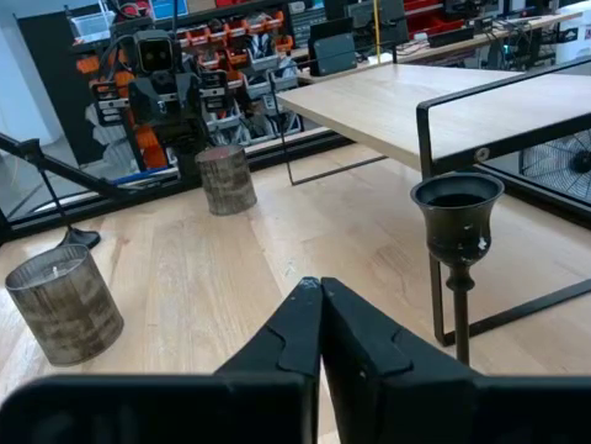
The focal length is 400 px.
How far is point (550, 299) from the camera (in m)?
0.32
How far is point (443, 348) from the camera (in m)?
0.30
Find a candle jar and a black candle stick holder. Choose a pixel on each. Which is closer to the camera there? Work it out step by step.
Candle jar: pixel (56, 285), depth: about 33.8 cm
Black candle stick holder: pixel (441, 191), depth: about 14.8 cm
Comparison: 14.8 < 33.8
Closer to the camera: black candle stick holder
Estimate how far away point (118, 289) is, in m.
0.48
